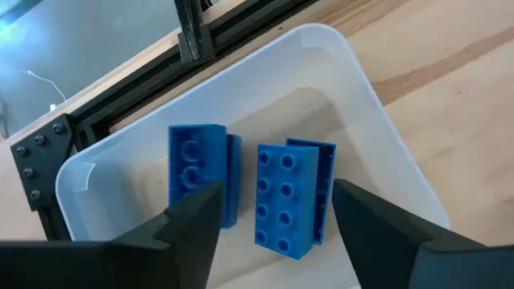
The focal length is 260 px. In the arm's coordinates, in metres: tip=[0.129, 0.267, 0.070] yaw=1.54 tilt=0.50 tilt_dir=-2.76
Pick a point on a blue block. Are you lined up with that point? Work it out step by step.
Blue block: pixel (287, 163)
Spot straight below the gripper: (291, 188)
Offset right in the image: about -0.001 m
Offset up in the image: about 0.014 m
Image right, in the arm's axes = (cos(yaw), sin(yaw)) = (cos(1.54), sin(1.54)) = (0.031, 1.000)
Image up, in the arm's axes = (-sin(yaw), cos(yaw)) = (-1.000, 0.031)
Move = offset right * image right + offset up * image up = -0.001 * (0.031, 1.000) + 0.014 * (-1.000, 0.031) = (-0.014, -0.001) m
Target = tip + move = (0.129, 0.267) + (-0.014, -0.001) = (0.115, 0.266) m
Distance to move = sqrt((-0.014)^2 + (-0.001)^2) = 0.014 m
Lined up (within 0.02 m)? 0.014 < 0.02, so yes
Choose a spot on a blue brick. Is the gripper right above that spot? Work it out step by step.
Blue brick: pixel (204, 149)
Spot straight below the gripper: (291, 188)
Offset right in the image: about -0.053 m
Offset up in the image: about 0.023 m
Image right, in the arm's axes = (cos(yaw), sin(yaw)) = (cos(1.54), sin(1.54)) = (0.031, 1.000)
Image up, in the arm's axes = (-sin(yaw), cos(yaw)) = (-1.000, 0.031)
Move = offset right * image right + offset up * image up = -0.053 * (0.031, 1.000) + 0.023 * (-1.000, 0.031) = (-0.025, -0.052) m
Target = tip + move = (0.129, 0.267) + (-0.025, -0.052) = (0.104, 0.215) m
Distance to move = sqrt((-0.025)^2 + (-0.052)^2) = 0.058 m
Lined up (within 0.02 m)? 0.058 >= 0.02, so no
